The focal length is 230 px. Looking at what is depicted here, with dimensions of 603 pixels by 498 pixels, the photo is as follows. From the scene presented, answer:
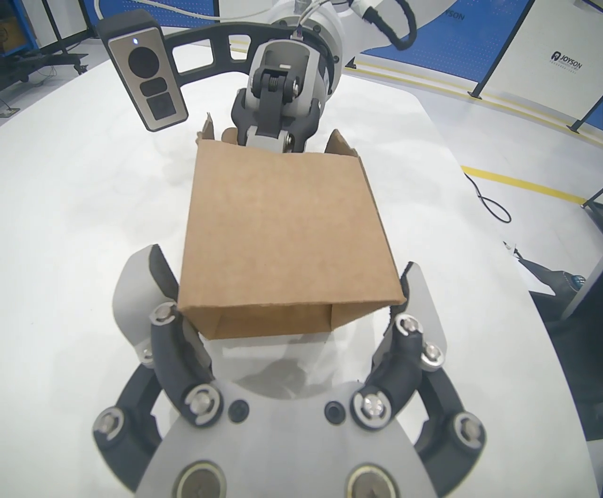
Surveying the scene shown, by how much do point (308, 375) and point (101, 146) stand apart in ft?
0.974

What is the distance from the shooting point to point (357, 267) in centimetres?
8.8

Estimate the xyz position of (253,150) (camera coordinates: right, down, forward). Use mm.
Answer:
(-17, -51, 112)

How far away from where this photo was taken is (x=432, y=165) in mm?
306

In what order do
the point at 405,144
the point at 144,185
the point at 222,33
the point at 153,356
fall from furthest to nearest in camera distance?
the point at 405,144
the point at 144,185
the point at 222,33
the point at 153,356

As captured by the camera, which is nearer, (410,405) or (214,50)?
(410,405)

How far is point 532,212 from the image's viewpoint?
130.5 cm

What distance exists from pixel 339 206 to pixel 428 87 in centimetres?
331.0

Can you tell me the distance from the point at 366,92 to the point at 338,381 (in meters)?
0.504

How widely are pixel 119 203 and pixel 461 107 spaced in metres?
3.121

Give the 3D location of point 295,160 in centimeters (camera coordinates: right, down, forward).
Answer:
(0.4, -4.7, 11.4)

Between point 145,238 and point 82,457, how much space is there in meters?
0.136

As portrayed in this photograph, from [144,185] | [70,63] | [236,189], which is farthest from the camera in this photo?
[70,63]

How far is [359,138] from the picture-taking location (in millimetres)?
316

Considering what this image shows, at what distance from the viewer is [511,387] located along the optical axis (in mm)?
145

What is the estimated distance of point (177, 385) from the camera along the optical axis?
6.3 cm

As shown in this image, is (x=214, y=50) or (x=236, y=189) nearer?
(x=236, y=189)

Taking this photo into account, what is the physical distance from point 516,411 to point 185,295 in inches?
8.64

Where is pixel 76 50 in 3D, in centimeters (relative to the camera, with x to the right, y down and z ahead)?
(-219.7, -210.0, 203.2)

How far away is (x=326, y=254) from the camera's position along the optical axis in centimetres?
8.9

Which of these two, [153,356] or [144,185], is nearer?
[153,356]

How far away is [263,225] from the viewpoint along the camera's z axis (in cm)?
9.1

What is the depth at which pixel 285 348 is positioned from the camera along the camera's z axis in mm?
142
